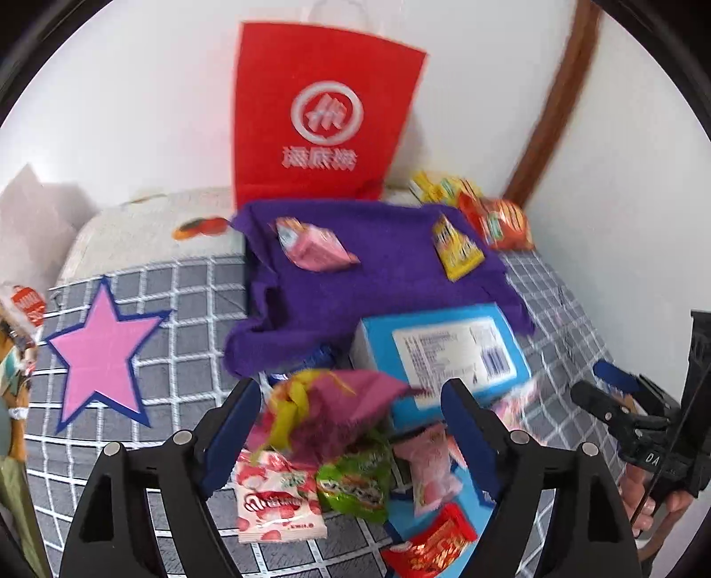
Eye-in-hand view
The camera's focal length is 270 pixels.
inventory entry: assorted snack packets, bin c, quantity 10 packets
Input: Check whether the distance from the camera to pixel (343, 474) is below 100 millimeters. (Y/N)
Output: N
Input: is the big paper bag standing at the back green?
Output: no, it's red
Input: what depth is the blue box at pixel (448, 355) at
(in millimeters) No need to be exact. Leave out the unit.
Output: 207
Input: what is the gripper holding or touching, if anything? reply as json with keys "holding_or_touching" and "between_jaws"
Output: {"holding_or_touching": "unclear", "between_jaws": "crinkly pinkish-purple thing with a yellow part"}
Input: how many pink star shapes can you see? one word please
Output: one
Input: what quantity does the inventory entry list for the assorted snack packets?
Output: the entry lists 10 packets.
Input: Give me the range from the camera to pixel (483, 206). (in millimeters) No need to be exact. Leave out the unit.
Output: 408
